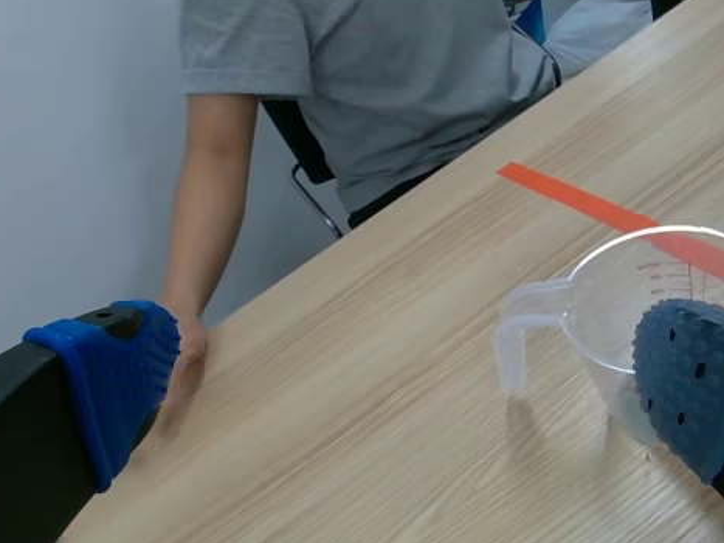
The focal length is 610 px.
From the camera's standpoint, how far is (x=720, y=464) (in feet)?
0.294

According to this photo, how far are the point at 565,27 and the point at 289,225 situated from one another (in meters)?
1.492

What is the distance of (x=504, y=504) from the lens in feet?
1.081

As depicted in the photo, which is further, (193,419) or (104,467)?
(193,419)

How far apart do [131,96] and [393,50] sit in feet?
1.187

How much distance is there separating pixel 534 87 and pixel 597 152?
0.425 metres

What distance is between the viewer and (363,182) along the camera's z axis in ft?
3.079

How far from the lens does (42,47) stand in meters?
0.737

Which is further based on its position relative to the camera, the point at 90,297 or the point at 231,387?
the point at 90,297

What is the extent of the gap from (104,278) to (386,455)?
1.759ft

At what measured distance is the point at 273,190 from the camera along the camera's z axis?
1064 millimetres

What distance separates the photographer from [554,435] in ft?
1.145

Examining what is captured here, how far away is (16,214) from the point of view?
27.43 inches

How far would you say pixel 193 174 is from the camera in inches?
25.60

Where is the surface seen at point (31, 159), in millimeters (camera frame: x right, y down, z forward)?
(-390, -133, 720)

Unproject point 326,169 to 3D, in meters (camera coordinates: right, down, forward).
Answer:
(-0.060, -0.169, 1.031)

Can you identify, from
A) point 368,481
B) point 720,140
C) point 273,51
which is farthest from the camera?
point 273,51

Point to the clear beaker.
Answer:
(611,301)
